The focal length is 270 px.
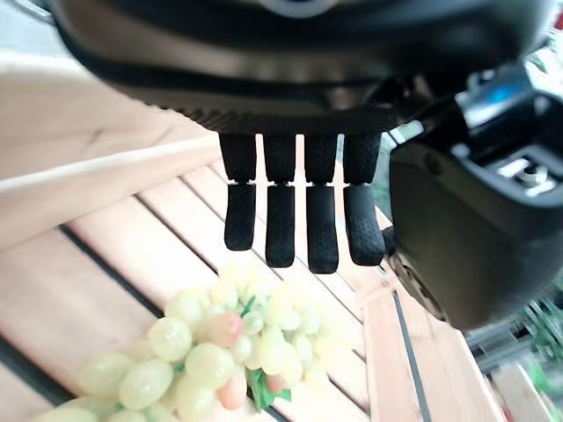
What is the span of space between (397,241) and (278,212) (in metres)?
0.054

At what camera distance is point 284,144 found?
119 millimetres

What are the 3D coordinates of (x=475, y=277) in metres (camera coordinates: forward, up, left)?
(0.075, -0.017, -0.050)

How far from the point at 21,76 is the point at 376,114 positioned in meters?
0.119

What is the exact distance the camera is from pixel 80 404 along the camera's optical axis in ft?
0.378

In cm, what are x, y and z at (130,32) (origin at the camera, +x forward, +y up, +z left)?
(4.7, 3.2, 2.9)

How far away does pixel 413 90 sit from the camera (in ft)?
0.178

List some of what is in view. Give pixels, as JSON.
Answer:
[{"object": "grapes", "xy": [210, 351]}]

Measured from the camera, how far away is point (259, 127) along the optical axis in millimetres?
73

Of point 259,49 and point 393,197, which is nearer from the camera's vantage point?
point 259,49

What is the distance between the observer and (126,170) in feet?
0.619

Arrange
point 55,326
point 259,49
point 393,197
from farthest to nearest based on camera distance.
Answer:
point 55,326
point 393,197
point 259,49

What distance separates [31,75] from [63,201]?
0.093 meters

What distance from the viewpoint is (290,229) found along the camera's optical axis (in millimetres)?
124

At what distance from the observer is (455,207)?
69 mm

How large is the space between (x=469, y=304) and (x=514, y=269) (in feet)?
0.082

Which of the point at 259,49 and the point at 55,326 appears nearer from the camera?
the point at 259,49

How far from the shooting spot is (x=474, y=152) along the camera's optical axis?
61 millimetres
